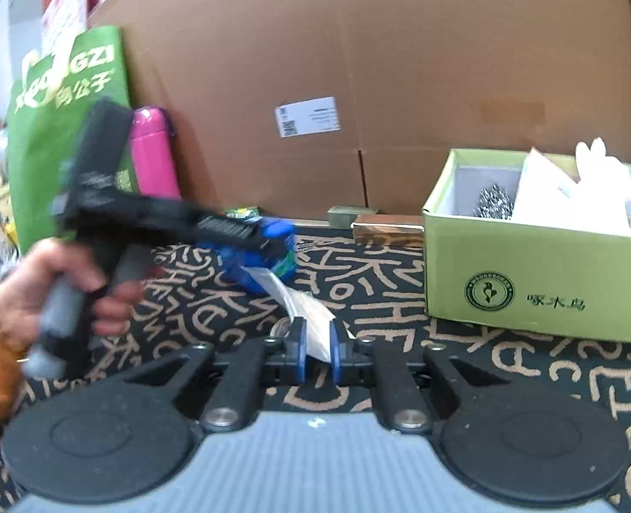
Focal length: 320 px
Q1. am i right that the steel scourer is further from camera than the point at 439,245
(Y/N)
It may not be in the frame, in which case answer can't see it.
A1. Y.

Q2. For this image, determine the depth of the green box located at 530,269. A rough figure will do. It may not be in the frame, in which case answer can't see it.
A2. 162 mm.

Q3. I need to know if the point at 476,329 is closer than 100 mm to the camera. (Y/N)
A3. N.

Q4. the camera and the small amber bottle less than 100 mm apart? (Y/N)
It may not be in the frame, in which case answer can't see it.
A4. can't see it

